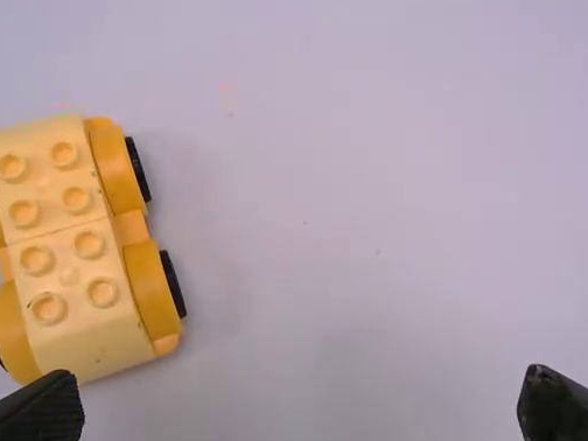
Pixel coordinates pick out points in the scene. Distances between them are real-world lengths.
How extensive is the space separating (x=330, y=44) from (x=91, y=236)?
0.492ft

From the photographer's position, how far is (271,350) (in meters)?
0.183

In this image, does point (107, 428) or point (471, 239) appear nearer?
point (107, 428)

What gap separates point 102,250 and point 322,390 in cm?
10.1

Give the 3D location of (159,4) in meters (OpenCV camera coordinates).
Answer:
(-0.064, -0.103, 0.218)

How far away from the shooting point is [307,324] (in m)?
0.189

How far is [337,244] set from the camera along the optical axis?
0.201 meters

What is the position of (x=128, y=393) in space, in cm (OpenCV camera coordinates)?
(-6.2, 6.5, 17.0)

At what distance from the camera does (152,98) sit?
20.4 cm

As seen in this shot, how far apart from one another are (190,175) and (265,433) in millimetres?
109

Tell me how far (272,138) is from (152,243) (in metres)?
0.076

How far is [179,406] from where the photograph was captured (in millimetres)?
172

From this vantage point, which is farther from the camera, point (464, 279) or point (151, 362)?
point (464, 279)

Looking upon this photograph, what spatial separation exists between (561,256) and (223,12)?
203mm

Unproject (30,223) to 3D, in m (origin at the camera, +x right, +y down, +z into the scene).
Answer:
(-0.081, 0.001, 0.140)

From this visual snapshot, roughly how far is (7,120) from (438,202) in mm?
192

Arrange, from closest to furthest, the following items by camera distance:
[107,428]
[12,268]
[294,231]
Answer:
[12,268], [107,428], [294,231]

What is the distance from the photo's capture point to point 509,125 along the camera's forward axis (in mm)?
236

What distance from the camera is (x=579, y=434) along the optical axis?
74mm

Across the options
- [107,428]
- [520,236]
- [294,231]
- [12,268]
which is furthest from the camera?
[520,236]

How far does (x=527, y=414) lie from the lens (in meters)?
0.091

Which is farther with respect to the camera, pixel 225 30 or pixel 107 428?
pixel 225 30

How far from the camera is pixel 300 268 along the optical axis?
0.639 feet
